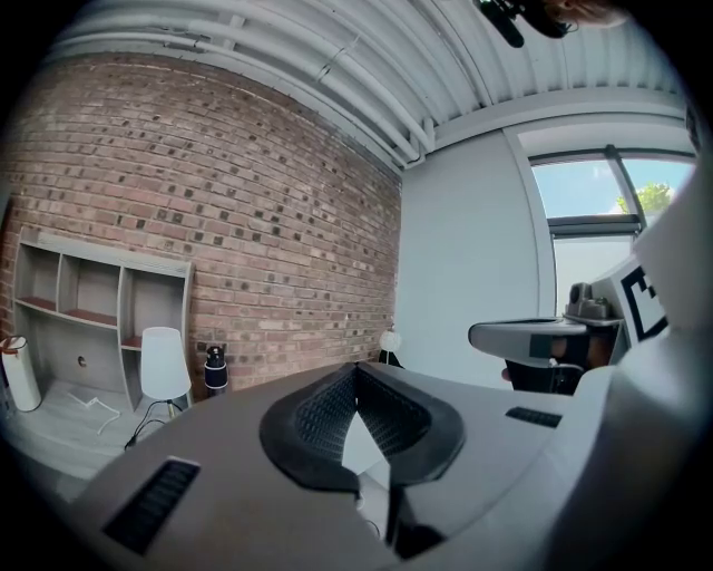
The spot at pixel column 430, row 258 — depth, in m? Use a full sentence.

Looking through the camera, the spot at pixel column 430, row 258 is about 1.327m away.

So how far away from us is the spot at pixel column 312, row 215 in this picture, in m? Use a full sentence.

The distance between the camera and the spot at pixel column 312, row 215 comes out to 0.918m.

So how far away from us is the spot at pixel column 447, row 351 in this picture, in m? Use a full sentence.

Relative to the camera, the spot at pixel column 447, row 351 sits at a depth of 1.124m.

